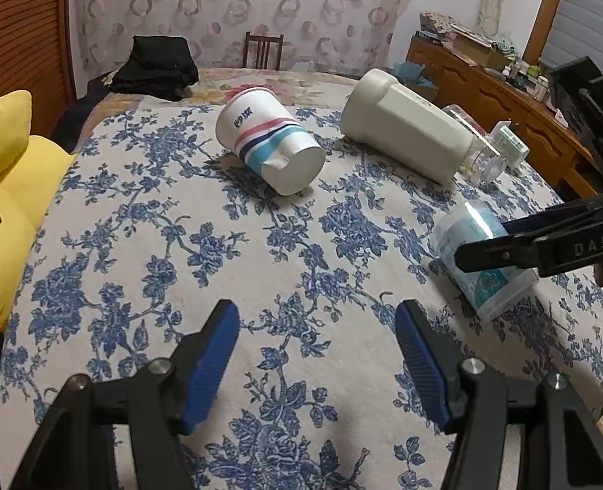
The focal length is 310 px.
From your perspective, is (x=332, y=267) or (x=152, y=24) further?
(x=152, y=24)

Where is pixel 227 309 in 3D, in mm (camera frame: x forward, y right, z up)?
(107, -27, -24)

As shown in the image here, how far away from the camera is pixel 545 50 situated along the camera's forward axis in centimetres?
117.9

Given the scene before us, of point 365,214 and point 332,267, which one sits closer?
point 332,267

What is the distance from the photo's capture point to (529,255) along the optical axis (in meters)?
0.134

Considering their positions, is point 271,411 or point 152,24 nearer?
point 271,411

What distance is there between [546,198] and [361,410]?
1.451 ft

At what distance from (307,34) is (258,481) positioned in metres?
2.199

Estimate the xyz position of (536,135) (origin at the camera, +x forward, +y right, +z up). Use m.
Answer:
(1.068, 1.122, 0.509)

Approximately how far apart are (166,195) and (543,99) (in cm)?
194.2

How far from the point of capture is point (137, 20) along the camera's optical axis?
1314 mm

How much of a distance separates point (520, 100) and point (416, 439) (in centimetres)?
165.4

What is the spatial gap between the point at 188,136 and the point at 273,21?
1841mm

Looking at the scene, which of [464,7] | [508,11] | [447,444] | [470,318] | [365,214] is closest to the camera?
[447,444]

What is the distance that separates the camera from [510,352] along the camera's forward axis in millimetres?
184

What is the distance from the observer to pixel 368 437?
0.141 meters

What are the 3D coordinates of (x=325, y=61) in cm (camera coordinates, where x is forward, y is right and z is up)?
(186.7, 15.5, 128.6)

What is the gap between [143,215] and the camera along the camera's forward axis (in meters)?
0.220

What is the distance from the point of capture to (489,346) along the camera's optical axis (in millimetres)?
187

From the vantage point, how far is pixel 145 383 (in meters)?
0.066

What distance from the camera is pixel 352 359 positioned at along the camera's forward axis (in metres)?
0.172

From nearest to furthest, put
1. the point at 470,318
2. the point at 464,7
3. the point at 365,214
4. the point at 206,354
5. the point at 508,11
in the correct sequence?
the point at 206,354 → the point at 470,318 → the point at 365,214 → the point at 508,11 → the point at 464,7

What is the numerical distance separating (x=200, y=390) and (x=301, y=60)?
220.3cm
